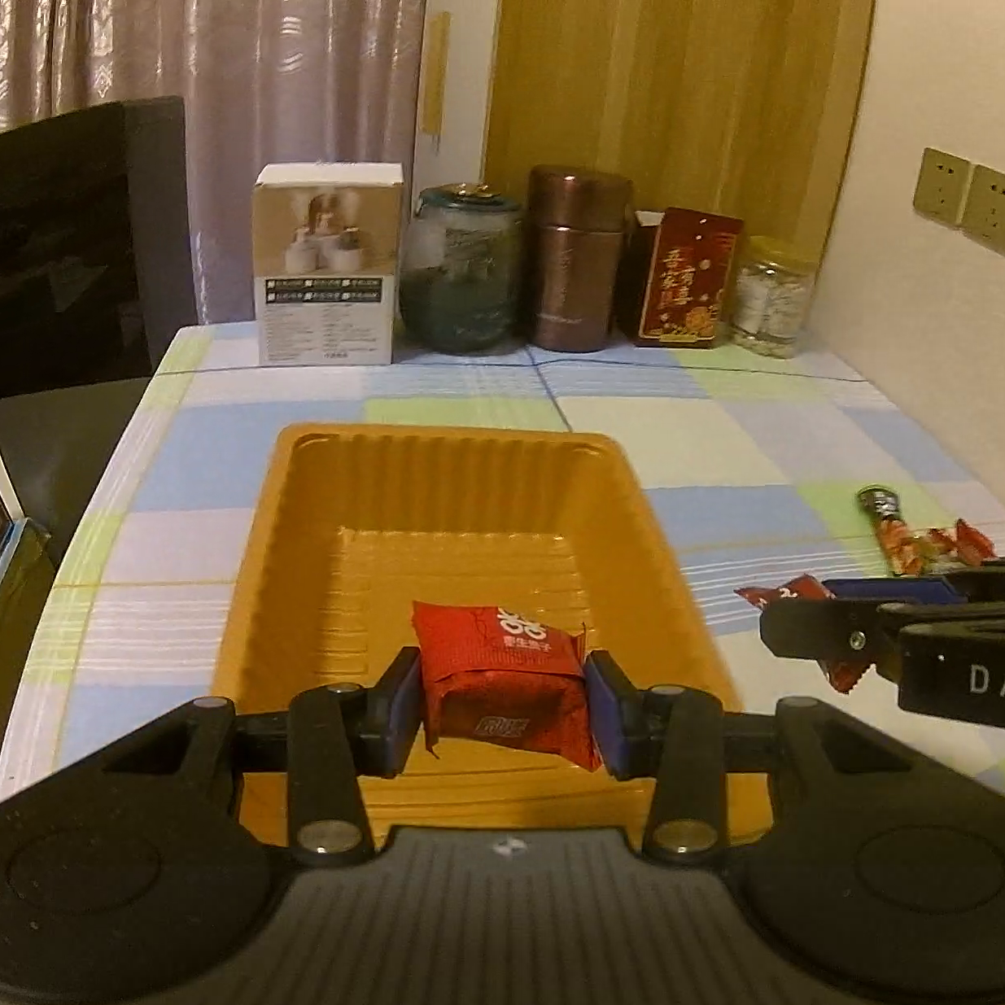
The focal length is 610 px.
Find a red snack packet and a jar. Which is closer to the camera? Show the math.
Red snack packet: at (504, 677), depth ≈ 13.3 cm
Jar: at (458, 288), depth ≈ 56.1 cm
Compare the depths: 13.3 < 56.1
Answer: red snack packet
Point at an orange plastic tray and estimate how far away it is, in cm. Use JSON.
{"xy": [372, 519], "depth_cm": 37.8}
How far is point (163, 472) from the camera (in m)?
0.405
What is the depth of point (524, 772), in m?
0.264
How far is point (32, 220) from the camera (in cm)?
51.0
